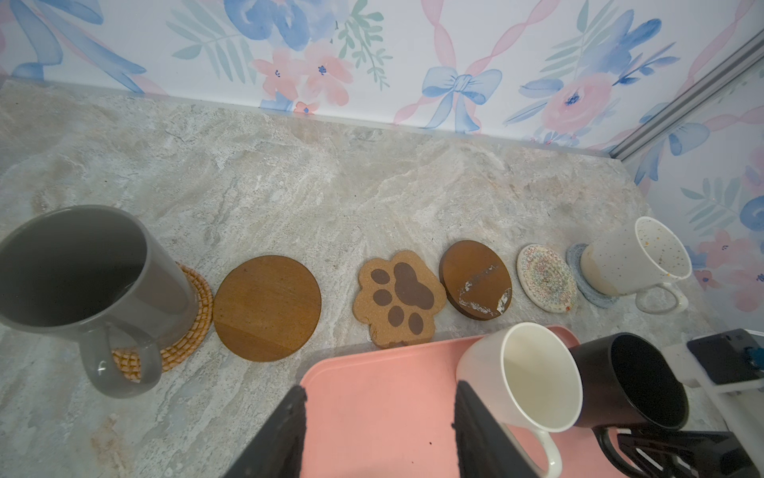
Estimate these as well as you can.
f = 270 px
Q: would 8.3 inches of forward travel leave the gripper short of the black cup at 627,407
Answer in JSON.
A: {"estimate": false}
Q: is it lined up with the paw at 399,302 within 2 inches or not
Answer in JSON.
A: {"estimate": false}
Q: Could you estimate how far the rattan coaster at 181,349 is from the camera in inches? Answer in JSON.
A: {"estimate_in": 10.0}
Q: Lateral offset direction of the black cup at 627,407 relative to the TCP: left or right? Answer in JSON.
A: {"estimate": "right"}
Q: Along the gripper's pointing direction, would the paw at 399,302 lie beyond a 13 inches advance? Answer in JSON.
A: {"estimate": false}
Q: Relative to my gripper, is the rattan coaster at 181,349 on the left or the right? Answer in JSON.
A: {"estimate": "left"}
